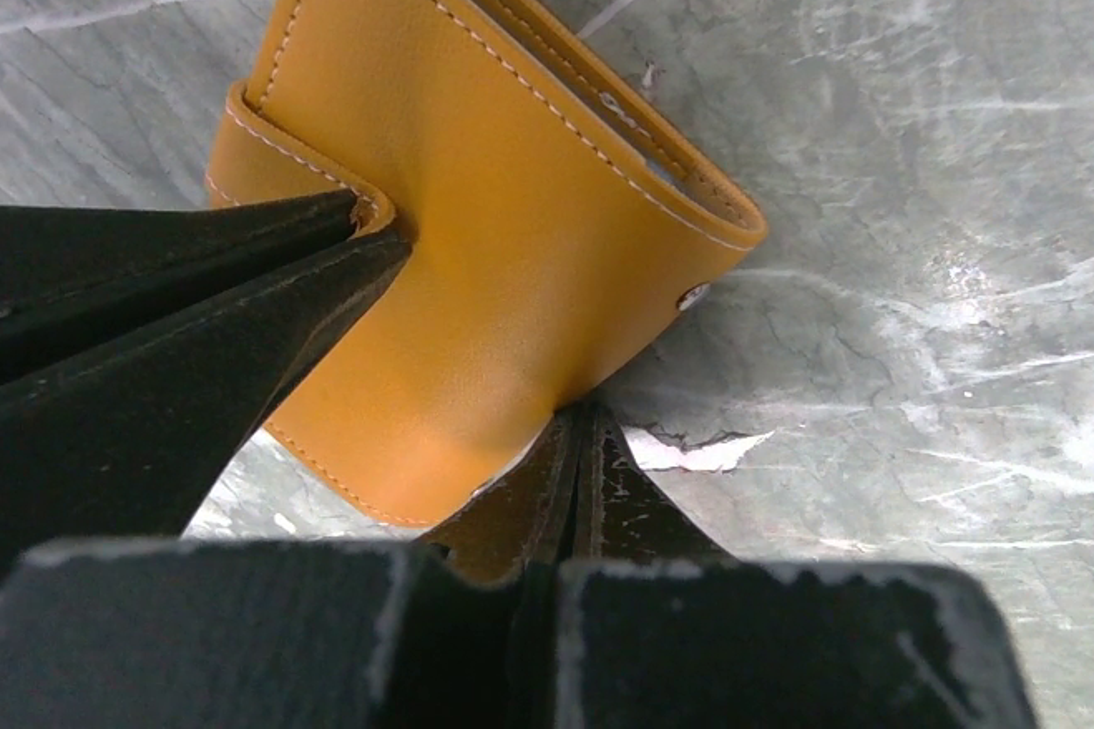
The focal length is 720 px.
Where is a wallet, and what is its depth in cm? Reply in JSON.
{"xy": [422, 98], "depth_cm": 10.9}
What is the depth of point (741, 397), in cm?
13.8
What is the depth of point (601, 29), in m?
0.107
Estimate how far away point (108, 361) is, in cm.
7.2
